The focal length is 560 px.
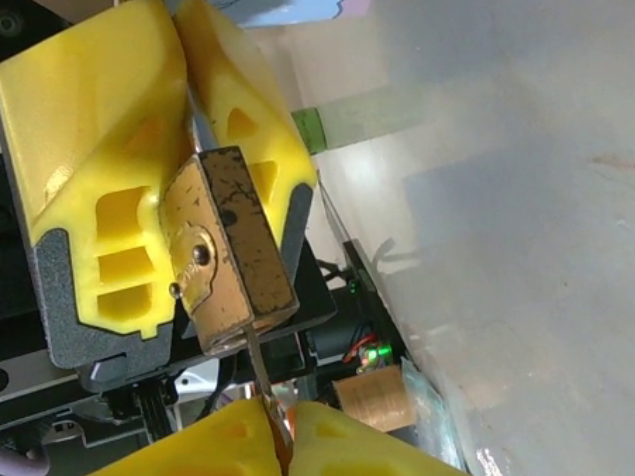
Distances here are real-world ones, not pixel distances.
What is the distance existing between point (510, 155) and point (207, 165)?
91mm

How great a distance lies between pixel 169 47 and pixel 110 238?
35 millimetres

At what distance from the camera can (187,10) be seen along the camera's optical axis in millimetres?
91

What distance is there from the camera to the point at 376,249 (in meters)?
0.44

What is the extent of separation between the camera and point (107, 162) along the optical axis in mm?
83

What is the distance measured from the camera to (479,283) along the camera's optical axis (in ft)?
0.66

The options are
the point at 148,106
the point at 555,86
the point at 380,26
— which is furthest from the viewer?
the point at 380,26

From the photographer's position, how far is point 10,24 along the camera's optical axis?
15.0 cm

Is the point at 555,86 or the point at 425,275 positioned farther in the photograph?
the point at 425,275

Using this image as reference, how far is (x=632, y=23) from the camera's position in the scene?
0.285 feet

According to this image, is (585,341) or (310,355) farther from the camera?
(310,355)

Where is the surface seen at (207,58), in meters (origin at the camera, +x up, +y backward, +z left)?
(0.029, -0.088, 0.018)

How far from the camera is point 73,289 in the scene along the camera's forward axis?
0.10 meters

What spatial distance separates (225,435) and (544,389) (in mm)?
120

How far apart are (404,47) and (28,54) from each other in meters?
0.15

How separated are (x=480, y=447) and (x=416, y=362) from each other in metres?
0.13

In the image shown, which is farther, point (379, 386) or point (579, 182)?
point (379, 386)

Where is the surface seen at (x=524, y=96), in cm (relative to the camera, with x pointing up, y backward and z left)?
(3.2, -12.8, -4.6)

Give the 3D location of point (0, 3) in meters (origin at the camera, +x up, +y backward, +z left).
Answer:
(0.066, -0.147, 0.089)

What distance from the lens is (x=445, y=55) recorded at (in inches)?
6.62

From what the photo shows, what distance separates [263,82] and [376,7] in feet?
0.51

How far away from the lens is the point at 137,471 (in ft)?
0.22

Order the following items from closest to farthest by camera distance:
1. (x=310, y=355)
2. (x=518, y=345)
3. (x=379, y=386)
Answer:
1. (x=518, y=345)
2. (x=379, y=386)
3. (x=310, y=355)
